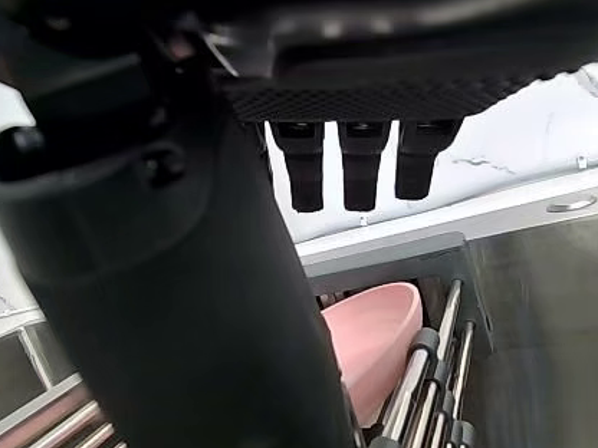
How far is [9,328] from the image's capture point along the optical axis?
0.65 meters

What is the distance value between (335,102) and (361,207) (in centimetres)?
8.8

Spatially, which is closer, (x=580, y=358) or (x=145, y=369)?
(x=145, y=369)

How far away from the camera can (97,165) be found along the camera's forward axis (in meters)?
0.05

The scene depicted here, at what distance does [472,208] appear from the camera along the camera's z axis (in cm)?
38.0

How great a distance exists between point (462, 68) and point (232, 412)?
0.196ft

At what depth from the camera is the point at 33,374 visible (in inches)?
24.96

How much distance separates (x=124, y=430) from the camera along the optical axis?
6.3cm

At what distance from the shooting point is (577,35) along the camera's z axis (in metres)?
0.05

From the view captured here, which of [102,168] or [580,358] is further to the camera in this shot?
[580,358]

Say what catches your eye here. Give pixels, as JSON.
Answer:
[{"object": "plate", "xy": [371, 332]}]

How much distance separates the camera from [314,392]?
6.7cm

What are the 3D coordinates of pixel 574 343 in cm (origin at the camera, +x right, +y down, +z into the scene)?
(16.9, 7.4, 25.5)

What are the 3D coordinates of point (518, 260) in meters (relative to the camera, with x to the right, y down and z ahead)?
(0.136, 0.023, 0.260)

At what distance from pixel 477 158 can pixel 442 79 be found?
0.37 metres

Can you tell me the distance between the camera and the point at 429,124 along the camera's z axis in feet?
0.35

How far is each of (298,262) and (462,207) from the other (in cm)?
36.3
